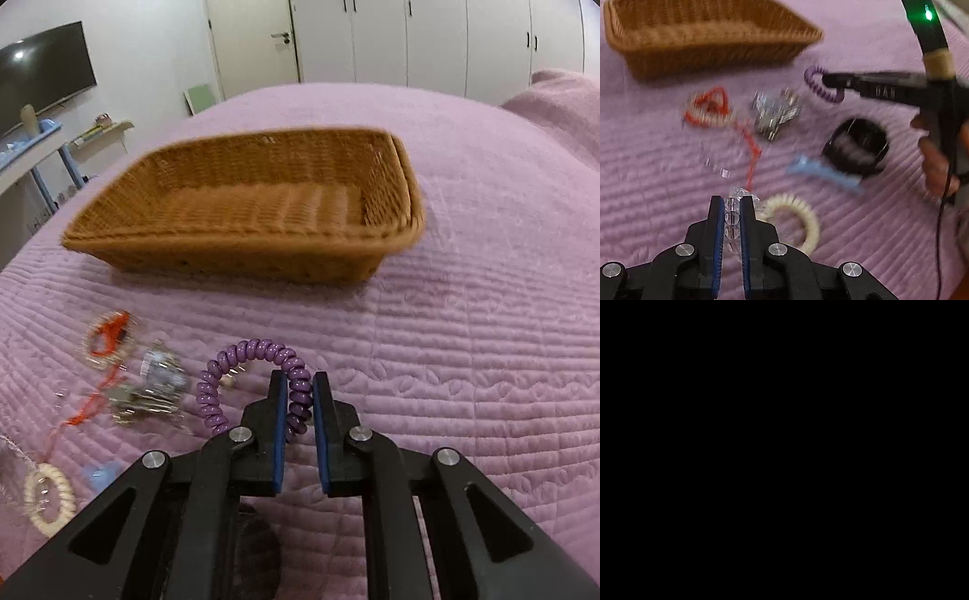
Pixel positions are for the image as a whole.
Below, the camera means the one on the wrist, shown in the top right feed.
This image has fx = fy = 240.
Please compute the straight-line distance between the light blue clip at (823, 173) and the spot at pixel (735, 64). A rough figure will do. 182 mm.
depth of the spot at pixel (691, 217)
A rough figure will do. 157 mm.
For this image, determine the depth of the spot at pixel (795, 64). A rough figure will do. 358 mm.
